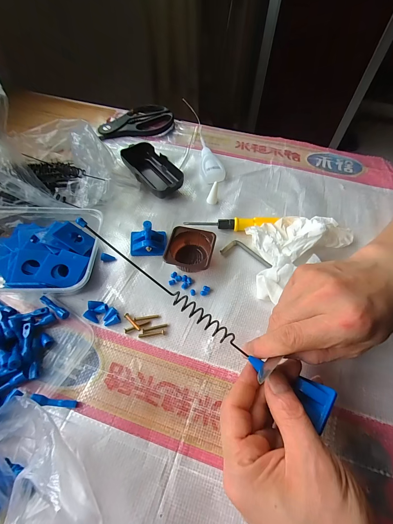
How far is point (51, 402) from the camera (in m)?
0.221
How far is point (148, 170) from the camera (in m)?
0.362
